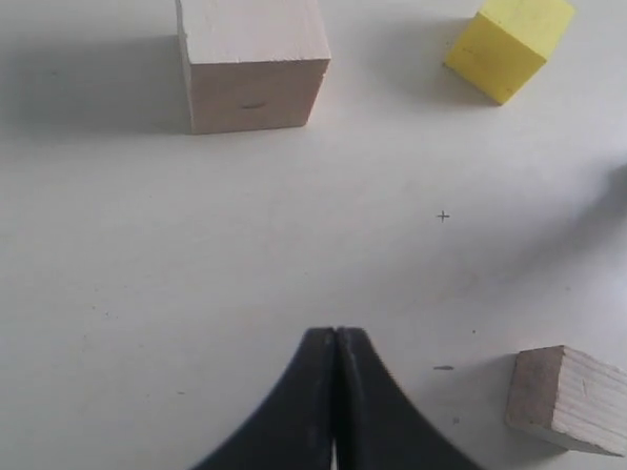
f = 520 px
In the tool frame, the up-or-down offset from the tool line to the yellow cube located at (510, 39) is 0.068 m up.
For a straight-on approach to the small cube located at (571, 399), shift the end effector 0.134 m right and 0.124 m down.
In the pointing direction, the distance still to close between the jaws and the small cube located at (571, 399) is 0.145 m.
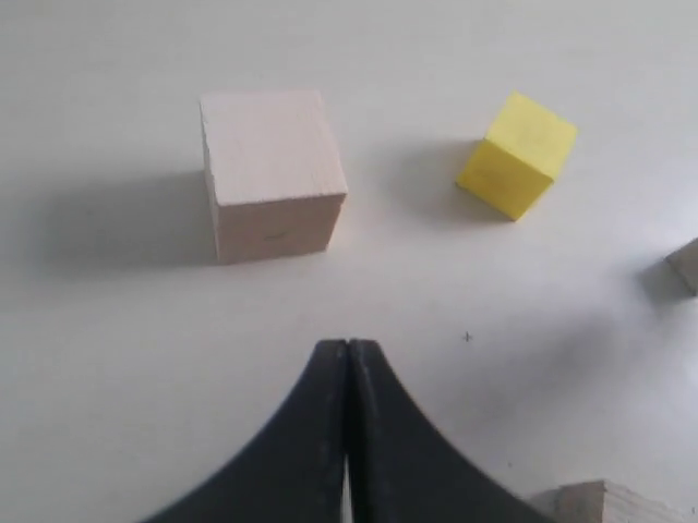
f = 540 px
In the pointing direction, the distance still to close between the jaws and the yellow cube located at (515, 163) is 0.293 m.
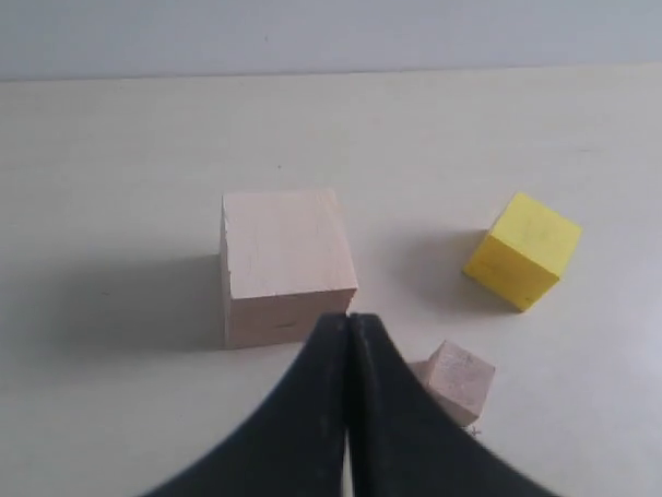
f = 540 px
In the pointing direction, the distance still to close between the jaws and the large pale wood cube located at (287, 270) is 0.203 m.
